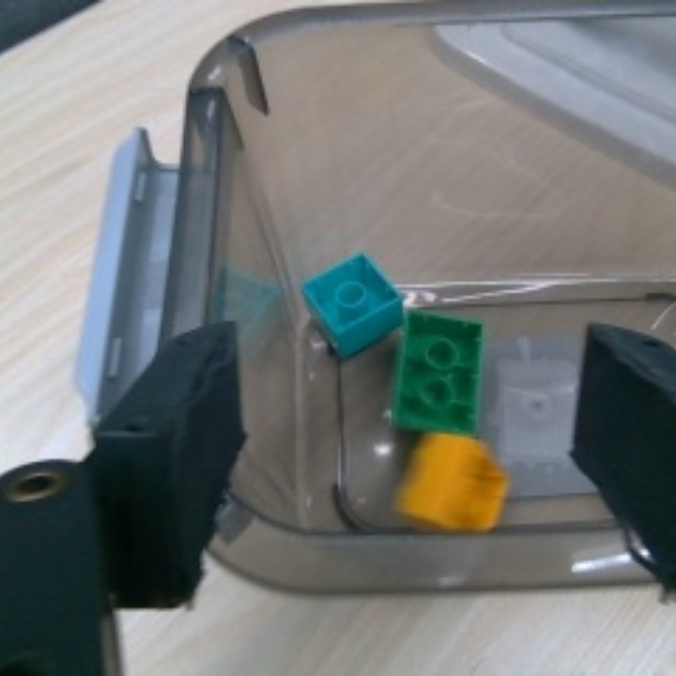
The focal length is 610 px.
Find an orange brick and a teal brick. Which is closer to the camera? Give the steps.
Orange brick: at (452, 480), depth ≈ 22.3 cm
Teal brick: at (353, 302), depth ≈ 25.8 cm
Comparison: 22.3 < 25.8
Closer: orange brick
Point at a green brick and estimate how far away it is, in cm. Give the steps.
Pixel: (440, 370)
Edges: (434, 430), (440, 317)
Size in the image = sqrt((440 - 434)^2 + (430 - 317)^2) = 113 px
Real size ≈ 4.6 cm
Distance = focal length * real size / size in the image = 610 * 4.6 / 113 = 24.8 cm
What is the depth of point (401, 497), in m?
0.24
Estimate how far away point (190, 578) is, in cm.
7.4
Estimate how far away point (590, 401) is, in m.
0.10
